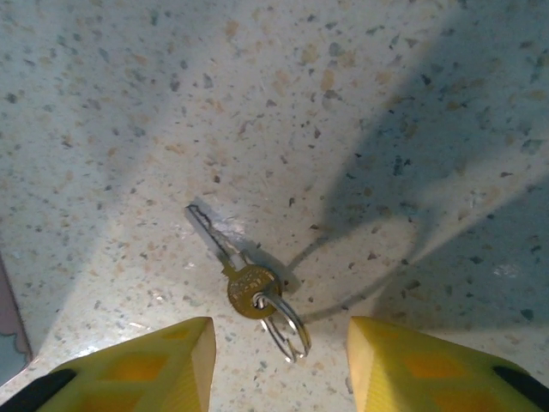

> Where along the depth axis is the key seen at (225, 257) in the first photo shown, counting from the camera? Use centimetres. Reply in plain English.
Its depth is about 10.1 cm.
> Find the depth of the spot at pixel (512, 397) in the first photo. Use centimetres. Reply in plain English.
That's 5.5 cm.
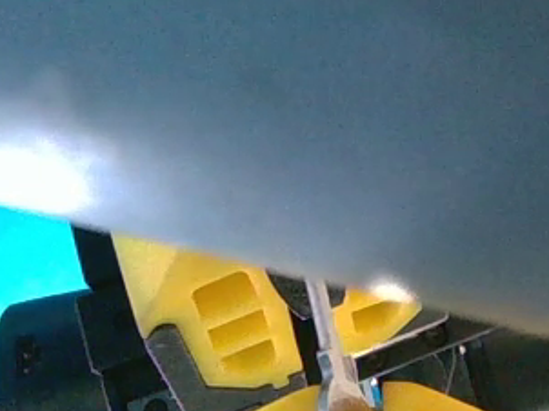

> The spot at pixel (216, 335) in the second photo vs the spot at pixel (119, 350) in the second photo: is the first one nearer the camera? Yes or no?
yes
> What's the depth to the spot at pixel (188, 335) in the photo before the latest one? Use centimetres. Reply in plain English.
I'd estimate 7.9 cm.
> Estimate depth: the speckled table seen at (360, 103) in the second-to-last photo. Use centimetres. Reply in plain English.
Roughly 7.6 cm.
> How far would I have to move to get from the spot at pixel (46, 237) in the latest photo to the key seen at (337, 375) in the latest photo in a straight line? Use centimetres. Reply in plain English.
About 81.2 cm apart.
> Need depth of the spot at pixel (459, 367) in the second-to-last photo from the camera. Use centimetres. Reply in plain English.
6.4 cm or so.
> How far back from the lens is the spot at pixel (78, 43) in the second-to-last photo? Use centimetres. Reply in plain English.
The spot at pixel (78, 43) in the second-to-last photo sits about 9.4 cm away.
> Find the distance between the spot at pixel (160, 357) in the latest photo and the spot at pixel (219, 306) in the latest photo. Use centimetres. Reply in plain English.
Around 1.5 cm.
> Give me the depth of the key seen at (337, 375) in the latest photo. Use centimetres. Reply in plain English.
That's 8.9 cm.
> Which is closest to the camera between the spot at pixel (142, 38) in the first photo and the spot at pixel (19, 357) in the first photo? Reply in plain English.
Looks like the spot at pixel (142, 38) in the first photo.
